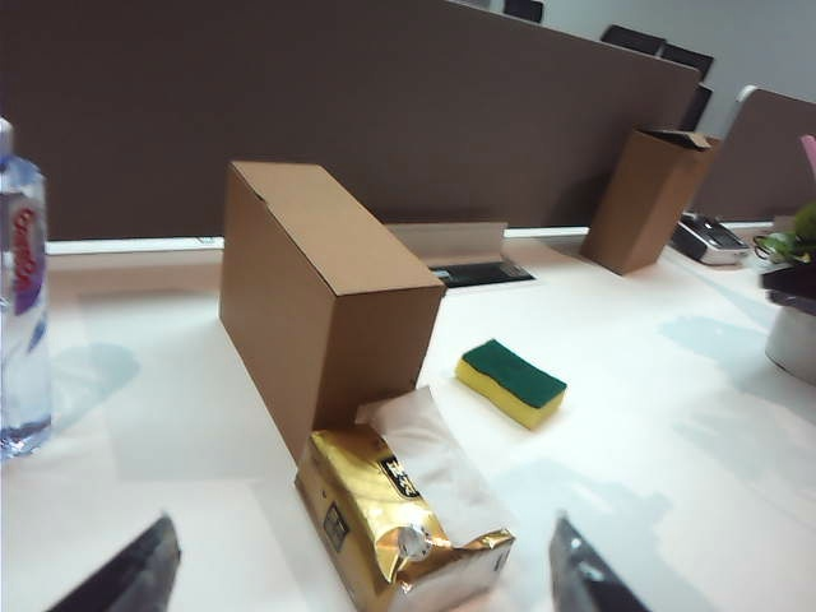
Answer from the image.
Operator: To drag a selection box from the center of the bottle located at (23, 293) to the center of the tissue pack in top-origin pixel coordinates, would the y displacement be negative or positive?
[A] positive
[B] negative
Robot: A
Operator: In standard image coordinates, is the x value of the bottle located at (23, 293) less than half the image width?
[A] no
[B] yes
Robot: B
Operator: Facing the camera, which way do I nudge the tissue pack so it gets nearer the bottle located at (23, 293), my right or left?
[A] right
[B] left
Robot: A
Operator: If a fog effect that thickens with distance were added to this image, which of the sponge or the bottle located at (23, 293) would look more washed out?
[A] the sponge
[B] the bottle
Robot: A
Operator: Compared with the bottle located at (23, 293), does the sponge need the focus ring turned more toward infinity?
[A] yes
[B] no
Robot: A
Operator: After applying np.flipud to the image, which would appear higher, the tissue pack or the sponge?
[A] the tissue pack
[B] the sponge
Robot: A
